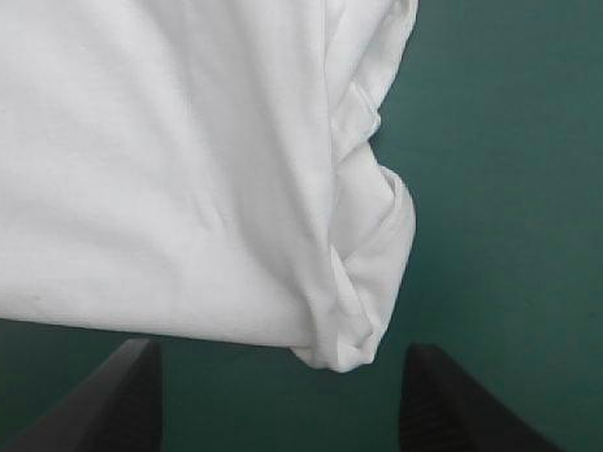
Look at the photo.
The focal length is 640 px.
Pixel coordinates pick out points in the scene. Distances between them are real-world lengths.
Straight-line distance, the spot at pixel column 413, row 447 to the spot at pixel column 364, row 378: 16.3 cm.
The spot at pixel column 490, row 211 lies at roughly 26.5 cm from the camera.
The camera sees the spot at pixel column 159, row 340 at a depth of 28.5 cm.
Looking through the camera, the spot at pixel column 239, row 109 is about 27.3 cm away.
